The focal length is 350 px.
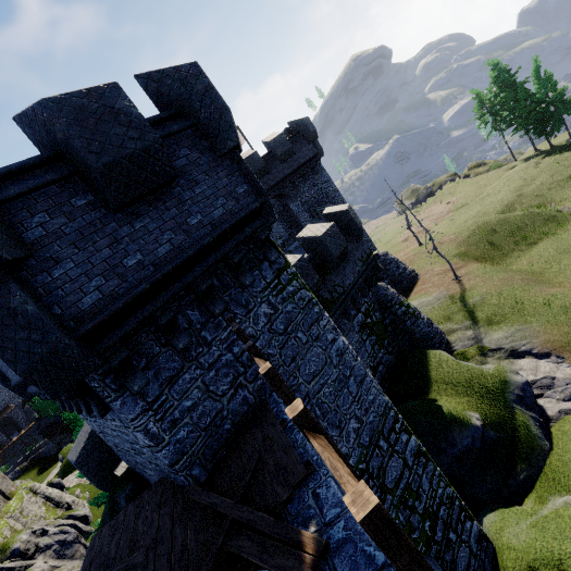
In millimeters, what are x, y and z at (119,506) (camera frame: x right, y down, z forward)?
(-3813, 5042, 8059)

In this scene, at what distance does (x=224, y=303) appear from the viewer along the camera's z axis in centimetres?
700

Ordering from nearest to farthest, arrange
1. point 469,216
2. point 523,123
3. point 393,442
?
point 393,442 < point 469,216 < point 523,123

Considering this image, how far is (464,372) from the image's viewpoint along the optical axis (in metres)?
16.1

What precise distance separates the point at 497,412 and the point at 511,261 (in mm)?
15320

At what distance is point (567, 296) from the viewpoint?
18.0 metres

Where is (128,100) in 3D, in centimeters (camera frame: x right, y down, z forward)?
(-269, -318, 584)

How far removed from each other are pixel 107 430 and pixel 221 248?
481cm

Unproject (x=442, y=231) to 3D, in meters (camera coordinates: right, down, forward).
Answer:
(17.58, -6.17, 39.19)

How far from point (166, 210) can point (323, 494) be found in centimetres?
518

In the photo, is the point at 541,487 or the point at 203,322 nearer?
the point at 203,322

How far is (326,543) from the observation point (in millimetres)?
3776

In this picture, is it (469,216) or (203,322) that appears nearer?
(203,322)

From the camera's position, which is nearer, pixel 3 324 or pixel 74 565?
pixel 3 324

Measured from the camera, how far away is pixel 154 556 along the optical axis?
5.28m

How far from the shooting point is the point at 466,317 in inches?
821

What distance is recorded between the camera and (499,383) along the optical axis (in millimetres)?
14821

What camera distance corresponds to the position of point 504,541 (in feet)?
35.8

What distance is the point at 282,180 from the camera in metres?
26.1

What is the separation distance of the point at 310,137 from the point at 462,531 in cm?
2438

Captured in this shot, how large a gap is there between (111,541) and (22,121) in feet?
24.3

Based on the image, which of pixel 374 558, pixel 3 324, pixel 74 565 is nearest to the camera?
pixel 374 558

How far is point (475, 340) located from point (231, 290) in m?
16.6
